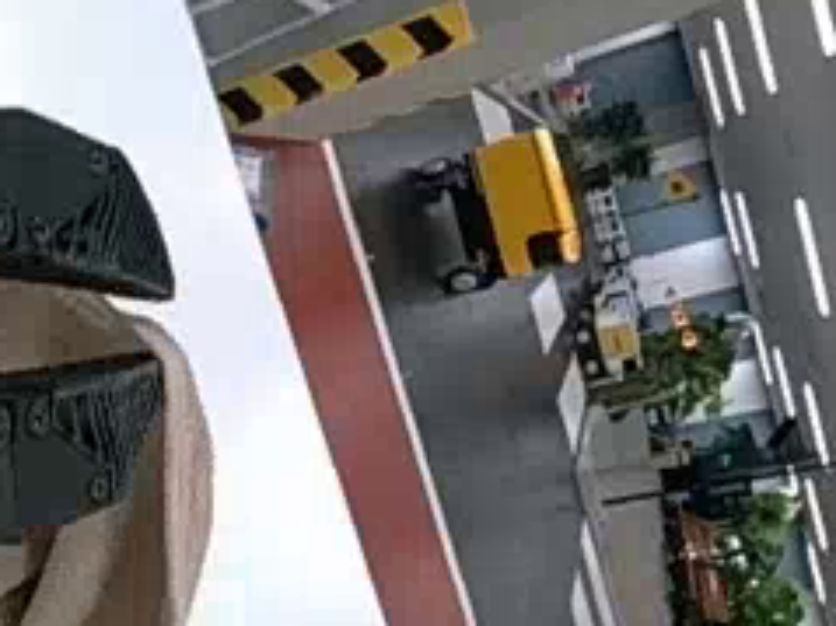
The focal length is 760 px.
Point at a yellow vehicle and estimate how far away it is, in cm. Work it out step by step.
Location: (505, 183)
Edges: (483, 148), (518, 273)
Size in the image = √((518 - 483)² + (273 - 148)²) = 130 px
True size ≈ 68.4 cm
Distance = focal length × true size / size in the image = 760 × 68.4 / 130 = 399.9 cm
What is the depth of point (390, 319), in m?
3.261
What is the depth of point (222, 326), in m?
0.515
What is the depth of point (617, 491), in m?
6.997
